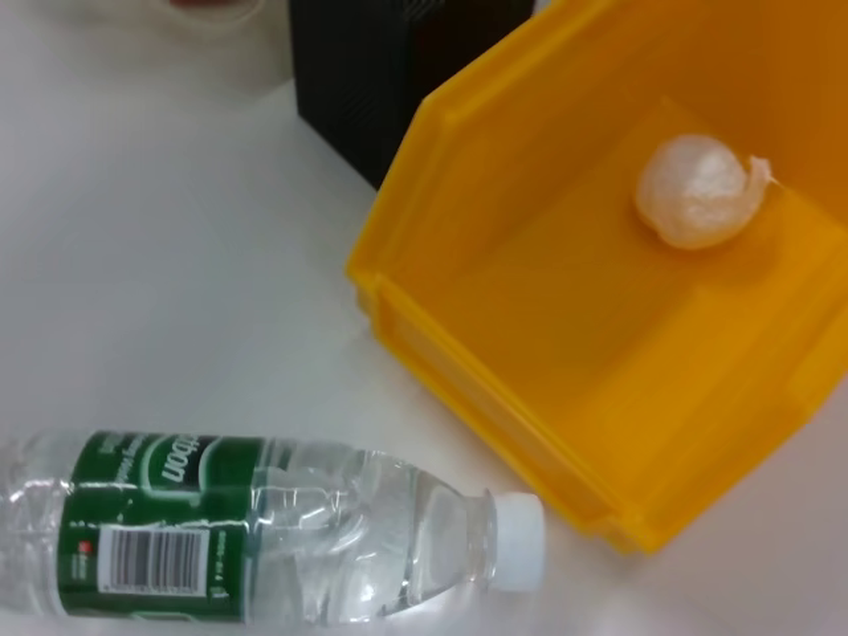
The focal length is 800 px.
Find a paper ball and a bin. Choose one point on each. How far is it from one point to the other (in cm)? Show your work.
Paper ball: at (696, 192), depth ≈ 33.6 cm
Bin: at (529, 305), depth ≈ 35.0 cm
Gap in the image plane ≈ 8.2 cm
Depth gap = 35.0 − 33.6 = 1.4 cm
Distance = √(gap in the image plane² + depth gap²) = √(8.2² + 1.4²) = 8.3 cm
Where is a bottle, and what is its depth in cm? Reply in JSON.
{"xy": [266, 535], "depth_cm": 25.3}
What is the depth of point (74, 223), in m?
0.350
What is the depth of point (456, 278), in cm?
34.9
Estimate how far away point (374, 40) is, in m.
0.296
